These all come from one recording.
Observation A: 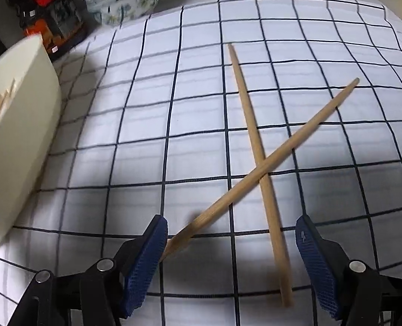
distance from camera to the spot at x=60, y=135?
21 cm
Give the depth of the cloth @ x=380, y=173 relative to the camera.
13 cm
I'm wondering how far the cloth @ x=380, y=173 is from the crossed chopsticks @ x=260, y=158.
9 cm
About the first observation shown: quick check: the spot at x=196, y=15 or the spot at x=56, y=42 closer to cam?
the spot at x=196, y=15
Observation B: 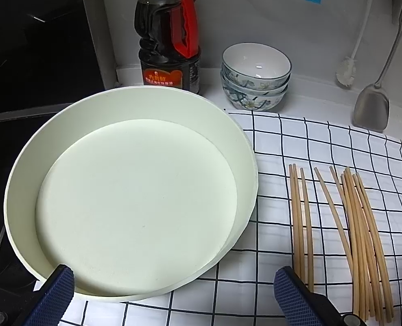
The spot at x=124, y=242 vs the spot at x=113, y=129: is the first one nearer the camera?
yep
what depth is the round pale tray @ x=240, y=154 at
30 cm
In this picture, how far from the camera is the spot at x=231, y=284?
25 cm
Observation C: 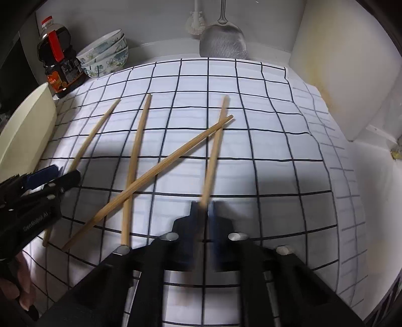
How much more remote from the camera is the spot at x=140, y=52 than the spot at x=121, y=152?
12 cm
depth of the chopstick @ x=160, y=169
14 cm
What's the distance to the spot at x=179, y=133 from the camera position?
17 cm
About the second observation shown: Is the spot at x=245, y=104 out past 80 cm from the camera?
nope
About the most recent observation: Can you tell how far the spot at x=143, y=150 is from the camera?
16 cm
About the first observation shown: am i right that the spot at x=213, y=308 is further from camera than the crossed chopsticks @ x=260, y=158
nope
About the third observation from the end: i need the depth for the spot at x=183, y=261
14 cm
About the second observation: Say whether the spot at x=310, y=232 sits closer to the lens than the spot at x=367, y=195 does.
yep
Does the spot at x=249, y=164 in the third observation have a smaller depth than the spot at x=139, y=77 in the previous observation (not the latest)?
yep
